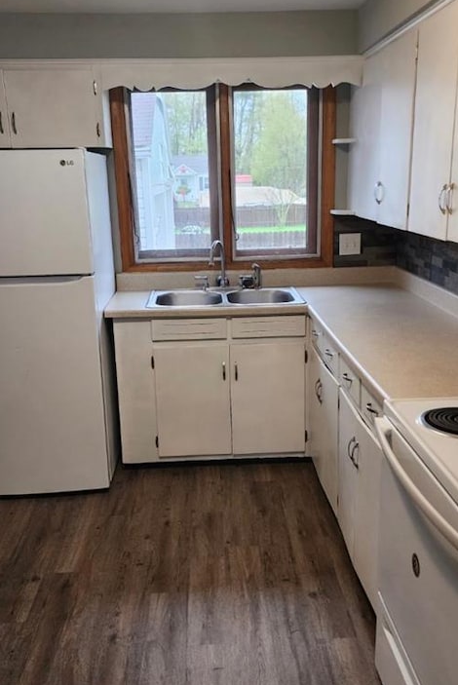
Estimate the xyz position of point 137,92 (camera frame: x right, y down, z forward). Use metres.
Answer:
(-0.51, -1.39, 3.33)

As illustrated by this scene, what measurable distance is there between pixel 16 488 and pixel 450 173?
2462 millimetres

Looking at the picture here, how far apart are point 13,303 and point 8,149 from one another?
35.2 inches

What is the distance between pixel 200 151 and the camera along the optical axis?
3439mm

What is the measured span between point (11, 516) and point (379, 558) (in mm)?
1868

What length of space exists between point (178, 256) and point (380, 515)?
2.19 m

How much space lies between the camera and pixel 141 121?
3379mm

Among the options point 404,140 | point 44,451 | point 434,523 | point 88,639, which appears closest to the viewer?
point 434,523

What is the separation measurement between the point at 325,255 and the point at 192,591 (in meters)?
2.05

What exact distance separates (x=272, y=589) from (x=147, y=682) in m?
0.61

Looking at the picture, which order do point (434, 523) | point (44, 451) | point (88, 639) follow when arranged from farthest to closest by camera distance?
point (44, 451)
point (88, 639)
point (434, 523)

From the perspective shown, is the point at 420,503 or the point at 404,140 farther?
the point at 404,140

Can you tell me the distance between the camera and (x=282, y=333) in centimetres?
311

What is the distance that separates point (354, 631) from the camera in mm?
2121

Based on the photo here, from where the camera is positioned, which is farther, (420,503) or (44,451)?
(44,451)

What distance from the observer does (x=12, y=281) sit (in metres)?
2.80

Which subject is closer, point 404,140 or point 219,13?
point 404,140

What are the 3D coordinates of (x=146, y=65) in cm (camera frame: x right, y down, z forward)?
(-43, -146, 315)

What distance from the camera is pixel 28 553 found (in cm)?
261

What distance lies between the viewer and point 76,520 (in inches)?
112

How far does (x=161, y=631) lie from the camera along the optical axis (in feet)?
7.06

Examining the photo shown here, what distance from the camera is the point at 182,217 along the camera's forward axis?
3530 millimetres

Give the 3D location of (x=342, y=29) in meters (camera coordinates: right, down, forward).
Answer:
(0.61, -1.67, 3.22)
